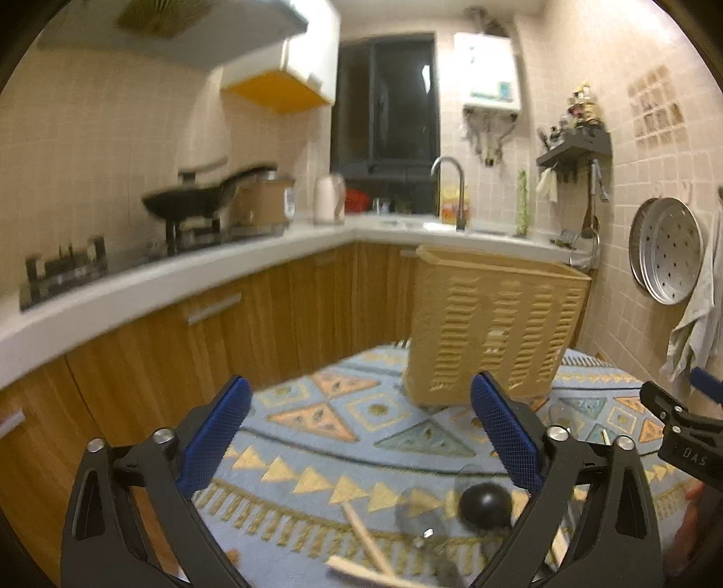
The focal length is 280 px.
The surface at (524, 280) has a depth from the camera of 21.6 cm.
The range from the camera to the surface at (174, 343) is 38.3 cm.
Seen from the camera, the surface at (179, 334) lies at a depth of 39.3 cm.
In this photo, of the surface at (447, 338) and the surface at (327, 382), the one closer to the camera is the surface at (447, 338).
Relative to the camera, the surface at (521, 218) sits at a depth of 132.9 cm.
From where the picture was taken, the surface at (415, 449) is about 20.9 cm away.
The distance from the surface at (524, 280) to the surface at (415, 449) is 17.4 cm.
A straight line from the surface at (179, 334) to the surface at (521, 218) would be 161.2 cm long.
